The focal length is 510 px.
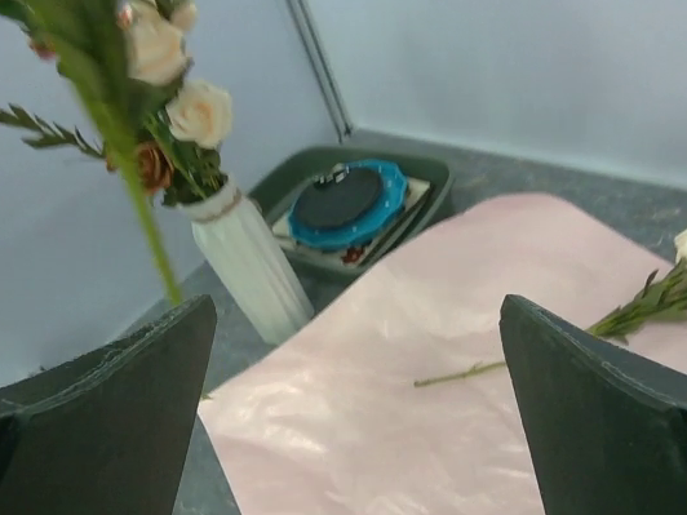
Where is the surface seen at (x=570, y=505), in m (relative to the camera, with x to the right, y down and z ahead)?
(0.046, 0.050, 0.102)

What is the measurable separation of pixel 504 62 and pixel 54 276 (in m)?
0.76

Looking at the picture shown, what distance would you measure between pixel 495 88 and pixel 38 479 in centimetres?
81.5

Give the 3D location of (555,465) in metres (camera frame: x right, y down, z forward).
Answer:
(0.046, 0.045, 0.109)

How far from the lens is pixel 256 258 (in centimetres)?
59.5

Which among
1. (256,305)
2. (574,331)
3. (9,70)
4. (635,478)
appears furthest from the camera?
(9,70)

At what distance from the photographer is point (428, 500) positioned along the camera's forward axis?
0.48 m

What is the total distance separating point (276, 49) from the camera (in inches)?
37.24

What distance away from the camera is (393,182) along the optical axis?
77.0cm

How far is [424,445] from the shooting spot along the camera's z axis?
1.702ft

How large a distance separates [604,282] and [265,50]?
27.84 inches

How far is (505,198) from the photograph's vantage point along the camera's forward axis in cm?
69.4

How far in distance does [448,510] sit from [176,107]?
0.42 metres

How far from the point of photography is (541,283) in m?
0.60

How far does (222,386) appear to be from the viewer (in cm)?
62.6

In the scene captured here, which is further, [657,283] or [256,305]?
[256,305]

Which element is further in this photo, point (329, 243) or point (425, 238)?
point (329, 243)

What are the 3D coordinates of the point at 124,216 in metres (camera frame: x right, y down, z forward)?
(-0.361, -0.069, 0.842)

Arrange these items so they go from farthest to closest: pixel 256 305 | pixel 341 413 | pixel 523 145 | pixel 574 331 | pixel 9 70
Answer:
pixel 523 145 → pixel 9 70 → pixel 256 305 → pixel 341 413 → pixel 574 331

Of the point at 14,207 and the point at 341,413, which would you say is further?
the point at 14,207

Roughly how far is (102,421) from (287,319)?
1.882 feet

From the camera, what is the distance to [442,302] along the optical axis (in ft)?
2.02

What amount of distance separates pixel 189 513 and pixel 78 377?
54.6 centimetres
